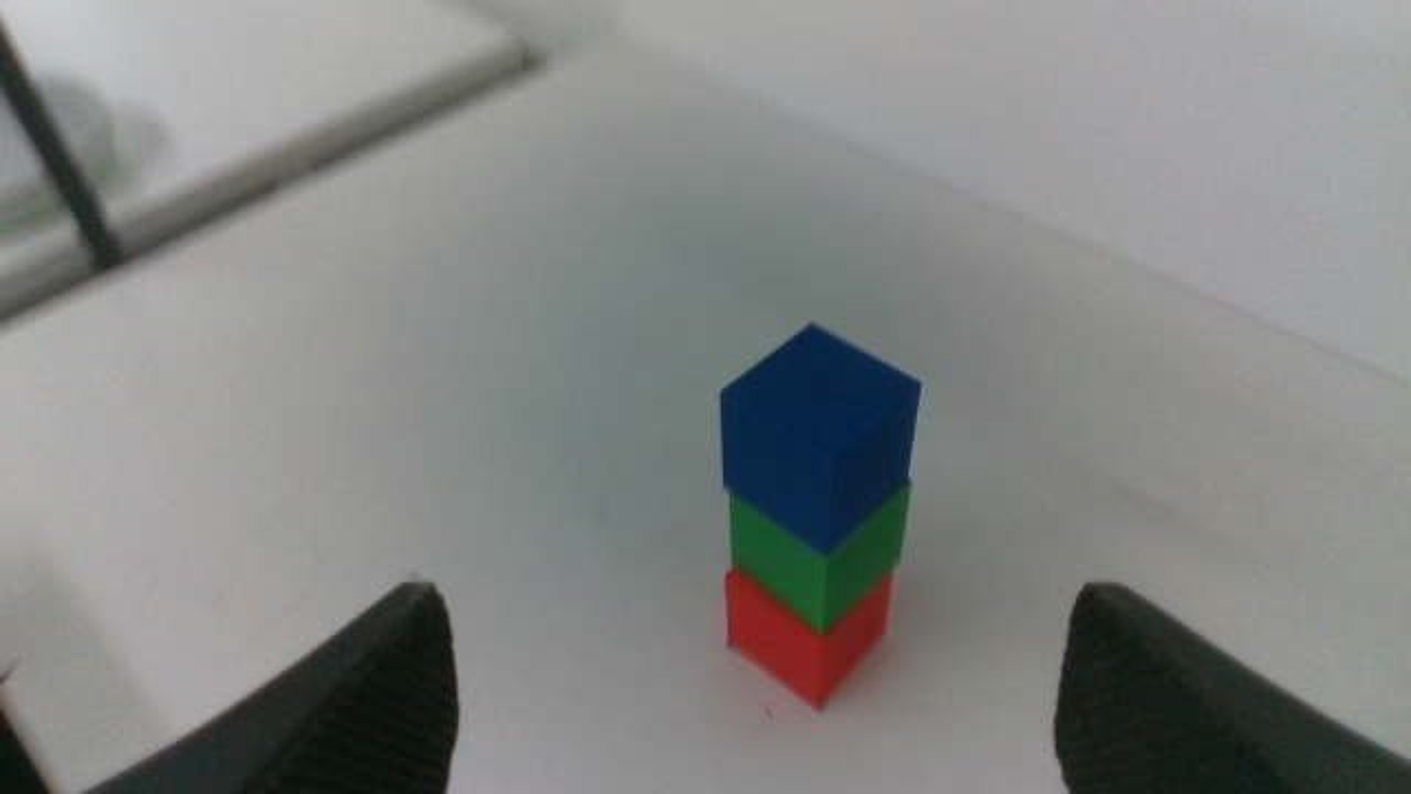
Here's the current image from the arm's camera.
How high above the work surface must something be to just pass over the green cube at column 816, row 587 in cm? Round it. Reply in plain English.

It reaches 9 centimetres.

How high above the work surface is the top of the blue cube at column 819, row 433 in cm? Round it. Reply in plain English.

It reaches 15 centimetres.

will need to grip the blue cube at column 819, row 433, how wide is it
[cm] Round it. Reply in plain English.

About 7 centimetres.

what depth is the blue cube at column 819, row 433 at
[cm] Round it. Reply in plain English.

That's 33 centimetres.

